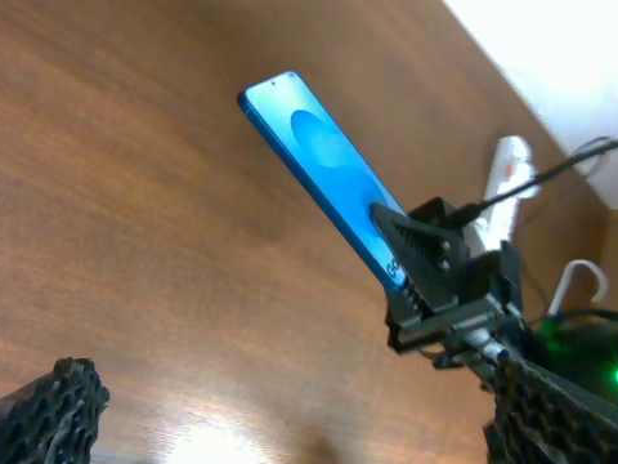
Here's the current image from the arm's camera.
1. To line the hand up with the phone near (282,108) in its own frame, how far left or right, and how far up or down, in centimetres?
1.2 cm left; 2.6 cm up
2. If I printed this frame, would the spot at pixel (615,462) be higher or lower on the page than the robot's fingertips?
lower
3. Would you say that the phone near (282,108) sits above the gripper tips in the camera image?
yes
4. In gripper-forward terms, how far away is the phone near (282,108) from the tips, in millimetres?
202 mm
